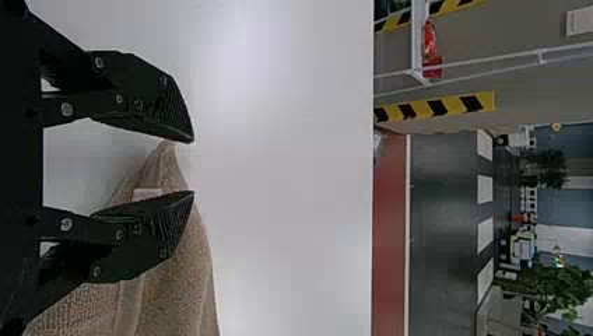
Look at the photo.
- Where along the depth axis is point (343, 275), counting from the camera (meters)? Digits only.
= 0.44
- What distance is point (431, 286) from the camera at (meters)? Digits only.
= 3.48
- Need depth of point (400, 139) from the camera. I need it in meters. Digits only.
= 2.80
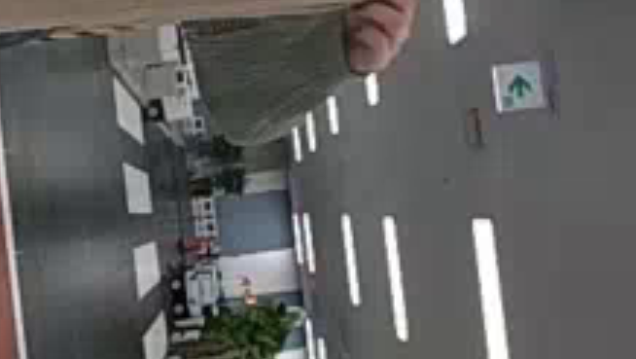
- Where along the depth axis is point (538, 211), counting from the camera (meters)? Digits only.
= 3.59
- What distance is point (634, 45) from the camera at (meters)? Digits only.
= 2.67
- Need depth of point (269, 202) from the camera. I need it in meters. Digits only.
= 10.88
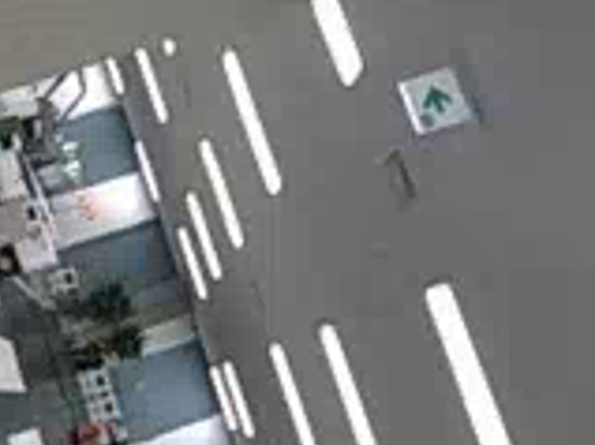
- Where along the depth axis is point (84, 13), counting from the camera (meters)? Digits only.
= 2.51
- What distance is point (406, 420) from the camera at (meters)? Digits only.
= 5.44
- Need depth of point (420, 196) from the camera. I need it in meters. Digits only.
= 4.15
